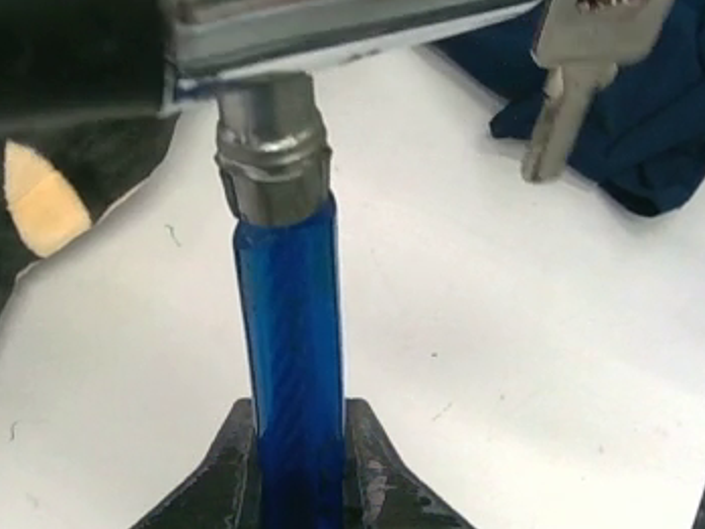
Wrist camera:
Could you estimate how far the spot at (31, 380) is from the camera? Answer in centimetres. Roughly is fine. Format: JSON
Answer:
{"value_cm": 39}
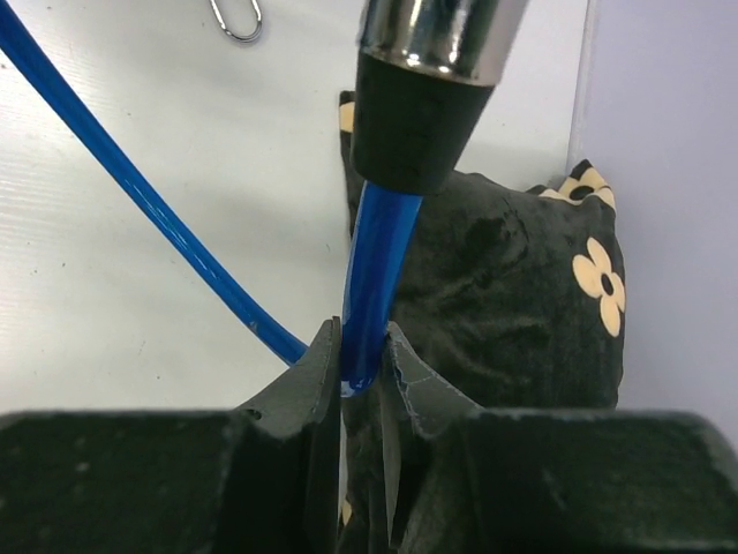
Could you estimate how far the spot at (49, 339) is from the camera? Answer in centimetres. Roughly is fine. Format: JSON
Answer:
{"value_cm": 38}
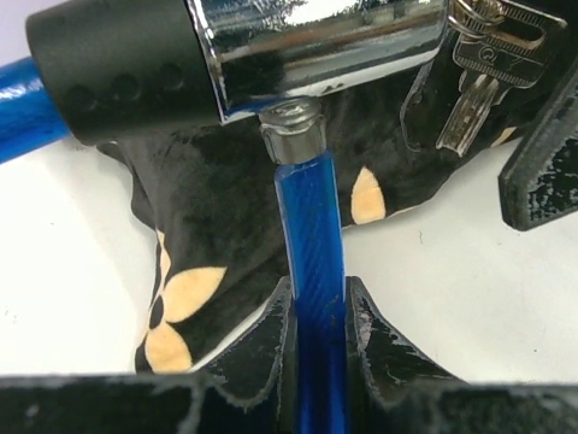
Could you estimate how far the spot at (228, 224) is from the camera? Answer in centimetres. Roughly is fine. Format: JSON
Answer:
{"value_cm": 41}
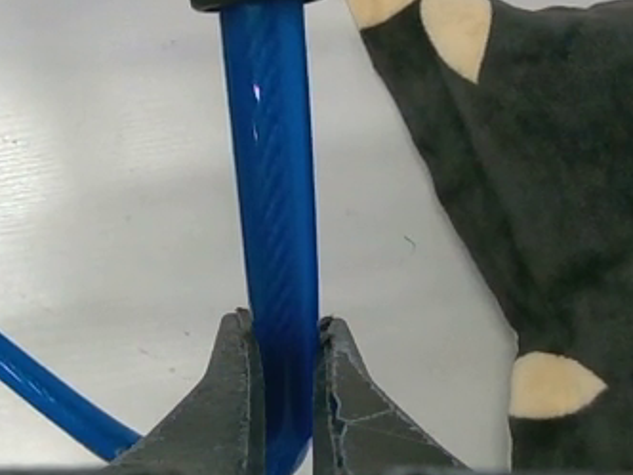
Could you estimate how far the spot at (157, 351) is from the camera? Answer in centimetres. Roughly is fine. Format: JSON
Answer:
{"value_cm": 40}
